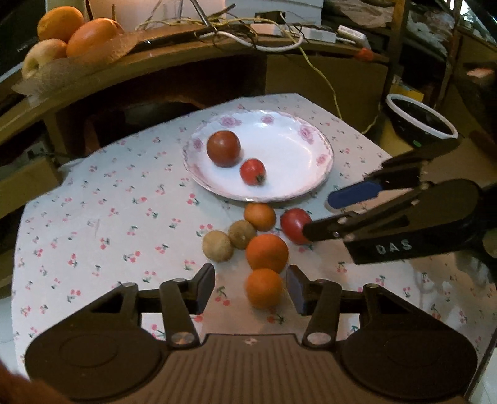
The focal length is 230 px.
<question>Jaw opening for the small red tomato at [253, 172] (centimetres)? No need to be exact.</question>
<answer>3 centimetres</answer>
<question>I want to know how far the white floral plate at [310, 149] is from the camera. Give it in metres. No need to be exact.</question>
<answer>0.29 metres</answer>
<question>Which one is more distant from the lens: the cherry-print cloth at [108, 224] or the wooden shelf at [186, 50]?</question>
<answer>the wooden shelf</answer>
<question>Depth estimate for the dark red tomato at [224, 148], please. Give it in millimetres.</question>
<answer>258 millimetres</answer>
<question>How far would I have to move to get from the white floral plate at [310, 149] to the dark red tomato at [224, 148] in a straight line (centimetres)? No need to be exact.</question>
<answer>12 centimetres</answer>
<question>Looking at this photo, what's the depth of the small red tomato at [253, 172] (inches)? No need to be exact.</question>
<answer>10 inches</answer>
